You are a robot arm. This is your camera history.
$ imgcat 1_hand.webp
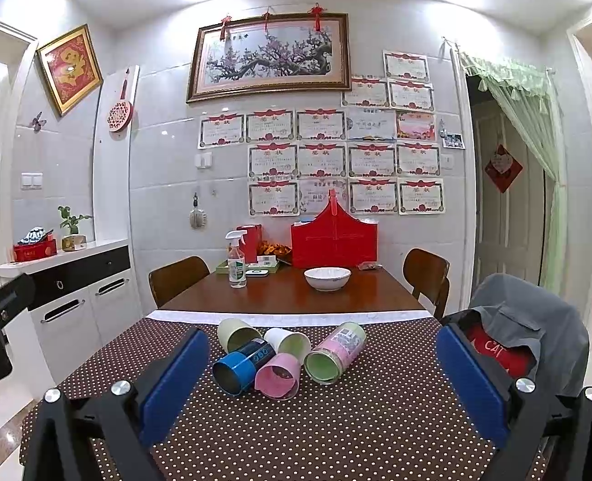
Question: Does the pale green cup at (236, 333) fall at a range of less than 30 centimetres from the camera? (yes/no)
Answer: no

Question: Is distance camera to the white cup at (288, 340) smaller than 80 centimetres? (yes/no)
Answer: yes

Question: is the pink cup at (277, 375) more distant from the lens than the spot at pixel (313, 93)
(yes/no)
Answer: no

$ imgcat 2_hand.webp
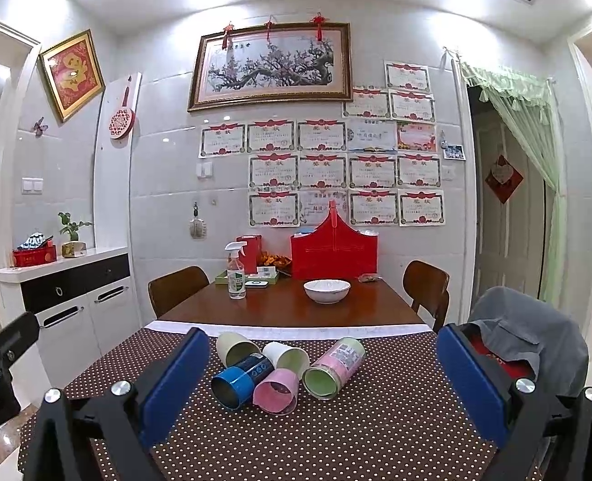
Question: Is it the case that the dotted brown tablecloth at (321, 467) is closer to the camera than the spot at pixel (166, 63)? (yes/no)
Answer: yes

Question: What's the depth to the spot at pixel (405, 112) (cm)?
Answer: roughly 143.1 centimetres

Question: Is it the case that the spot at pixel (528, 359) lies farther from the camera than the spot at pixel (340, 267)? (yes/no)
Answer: no

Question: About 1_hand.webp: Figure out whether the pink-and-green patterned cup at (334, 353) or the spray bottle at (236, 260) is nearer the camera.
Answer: the pink-and-green patterned cup

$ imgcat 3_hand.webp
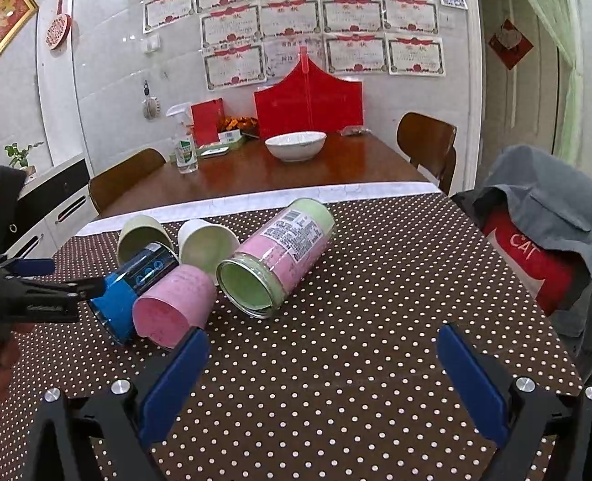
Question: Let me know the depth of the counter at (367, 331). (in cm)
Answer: roughly 23.9 centimetres

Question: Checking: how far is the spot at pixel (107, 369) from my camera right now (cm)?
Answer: roughly 22.4 centimetres

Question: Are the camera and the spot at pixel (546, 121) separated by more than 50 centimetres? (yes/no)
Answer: yes

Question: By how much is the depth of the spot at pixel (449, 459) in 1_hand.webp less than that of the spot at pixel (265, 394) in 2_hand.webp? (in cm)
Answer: 17.4 centimetres

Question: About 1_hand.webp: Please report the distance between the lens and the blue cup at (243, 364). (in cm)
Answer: roughly 42.9 centimetres

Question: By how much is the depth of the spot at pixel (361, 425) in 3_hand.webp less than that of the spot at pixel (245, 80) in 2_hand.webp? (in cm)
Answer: 132.1 centimetres

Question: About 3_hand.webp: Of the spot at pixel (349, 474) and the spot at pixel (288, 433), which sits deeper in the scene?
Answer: the spot at pixel (288, 433)

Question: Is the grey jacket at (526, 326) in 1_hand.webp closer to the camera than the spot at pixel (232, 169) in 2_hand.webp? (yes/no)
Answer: yes

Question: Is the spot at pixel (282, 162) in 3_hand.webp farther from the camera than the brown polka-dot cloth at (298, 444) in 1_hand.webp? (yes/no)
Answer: yes

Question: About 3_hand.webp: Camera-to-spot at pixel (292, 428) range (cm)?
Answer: roughly 17.1 centimetres

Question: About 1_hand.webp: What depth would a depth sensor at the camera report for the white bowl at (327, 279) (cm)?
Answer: roughly 95.7 centimetres

